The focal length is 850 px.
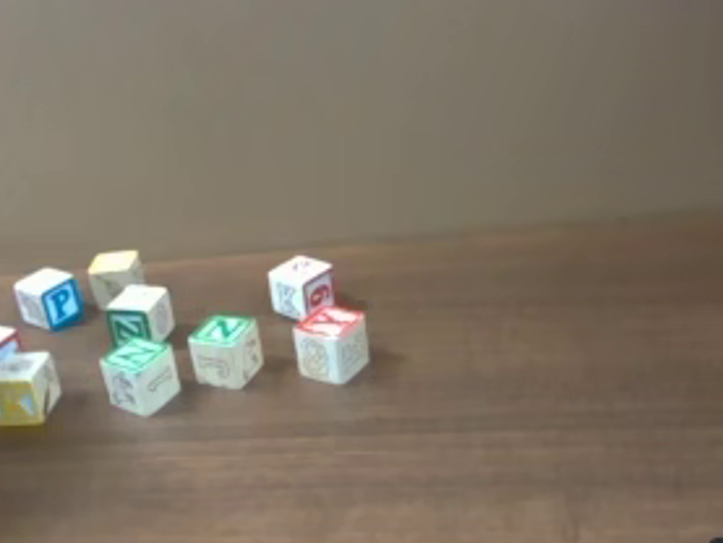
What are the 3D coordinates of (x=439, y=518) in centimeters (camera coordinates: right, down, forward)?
(3.3, 10.6, 36.8)

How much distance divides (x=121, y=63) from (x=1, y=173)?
0.132 meters

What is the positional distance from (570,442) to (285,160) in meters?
0.306

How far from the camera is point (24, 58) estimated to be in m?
0.585

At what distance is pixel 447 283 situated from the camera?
56.3cm

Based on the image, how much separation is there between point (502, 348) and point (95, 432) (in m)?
0.230

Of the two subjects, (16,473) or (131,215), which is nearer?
(16,473)

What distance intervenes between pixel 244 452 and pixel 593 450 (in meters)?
0.166

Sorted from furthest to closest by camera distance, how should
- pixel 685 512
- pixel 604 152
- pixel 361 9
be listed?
pixel 604 152 → pixel 361 9 → pixel 685 512

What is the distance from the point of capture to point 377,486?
1.276 ft

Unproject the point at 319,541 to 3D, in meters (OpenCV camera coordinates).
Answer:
(-0.019, 0.115, 0.361)

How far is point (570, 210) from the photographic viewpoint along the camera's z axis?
24.87 inches

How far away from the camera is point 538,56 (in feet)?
1.919

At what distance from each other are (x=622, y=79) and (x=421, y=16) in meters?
0.143

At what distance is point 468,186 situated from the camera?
0.625m

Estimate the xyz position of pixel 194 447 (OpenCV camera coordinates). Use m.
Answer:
(-0.086, 0.090, 0.427)

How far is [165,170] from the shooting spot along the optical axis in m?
0.621

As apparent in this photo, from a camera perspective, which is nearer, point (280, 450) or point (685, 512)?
point (685, 512)

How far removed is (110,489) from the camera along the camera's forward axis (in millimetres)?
402

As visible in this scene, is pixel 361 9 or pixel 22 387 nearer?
pixel 22 387

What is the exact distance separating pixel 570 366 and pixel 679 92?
24.0 centimetres

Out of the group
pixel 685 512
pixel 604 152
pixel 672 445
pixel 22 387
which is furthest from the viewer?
pixel 604 152

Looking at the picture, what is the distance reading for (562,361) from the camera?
46.7cm
